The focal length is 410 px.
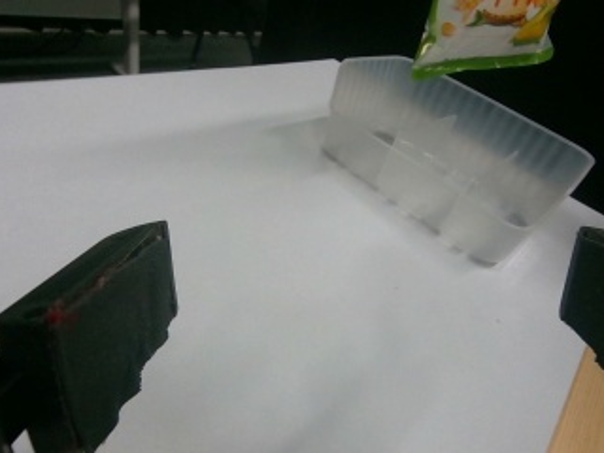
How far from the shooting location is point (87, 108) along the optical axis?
0.39 meters

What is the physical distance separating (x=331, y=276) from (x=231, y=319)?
0.08 m

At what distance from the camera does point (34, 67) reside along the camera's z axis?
1.68m

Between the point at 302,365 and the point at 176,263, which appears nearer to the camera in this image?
the point at 302,365

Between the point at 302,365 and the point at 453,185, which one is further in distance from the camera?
the point at 453,185

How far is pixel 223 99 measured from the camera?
474mm

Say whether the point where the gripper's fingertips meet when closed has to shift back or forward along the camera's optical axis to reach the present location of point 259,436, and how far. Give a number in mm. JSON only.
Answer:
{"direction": "forward", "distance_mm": 89}

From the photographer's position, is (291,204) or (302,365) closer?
(302,365)

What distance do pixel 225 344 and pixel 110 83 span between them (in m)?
0.33

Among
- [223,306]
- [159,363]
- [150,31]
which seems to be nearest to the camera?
[159,363]

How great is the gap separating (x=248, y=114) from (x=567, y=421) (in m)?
0.40

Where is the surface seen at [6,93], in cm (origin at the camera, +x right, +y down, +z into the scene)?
(-25.7, -11.6, 37.4)

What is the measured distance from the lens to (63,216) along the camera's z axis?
0.28 meters

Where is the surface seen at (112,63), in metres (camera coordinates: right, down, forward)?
(-0.823, -0.712, 1.840)

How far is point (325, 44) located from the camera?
1.34 metres

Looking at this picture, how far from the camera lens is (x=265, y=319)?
0.26m

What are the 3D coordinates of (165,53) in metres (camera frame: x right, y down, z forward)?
(-0.680, -0.864, 2.093)

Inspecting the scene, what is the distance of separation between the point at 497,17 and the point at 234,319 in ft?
0.92

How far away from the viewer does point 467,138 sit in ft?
1.45

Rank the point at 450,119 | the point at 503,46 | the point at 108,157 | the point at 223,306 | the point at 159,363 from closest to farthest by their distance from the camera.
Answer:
the point at 159,363, the point at 223,306, the point at 503,46, the point at 108,157, the point at 450,119

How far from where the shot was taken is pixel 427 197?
14.10 inches

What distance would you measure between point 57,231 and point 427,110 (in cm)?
38.4

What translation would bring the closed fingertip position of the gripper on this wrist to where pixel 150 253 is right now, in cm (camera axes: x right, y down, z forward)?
(-4.5, -0.3, -3.5)

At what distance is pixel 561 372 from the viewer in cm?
27.6

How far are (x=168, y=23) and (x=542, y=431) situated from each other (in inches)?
96.38

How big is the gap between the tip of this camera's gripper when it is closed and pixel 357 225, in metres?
0.24

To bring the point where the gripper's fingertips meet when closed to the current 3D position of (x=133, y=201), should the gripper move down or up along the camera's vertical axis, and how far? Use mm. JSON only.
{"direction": "up", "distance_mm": 26}
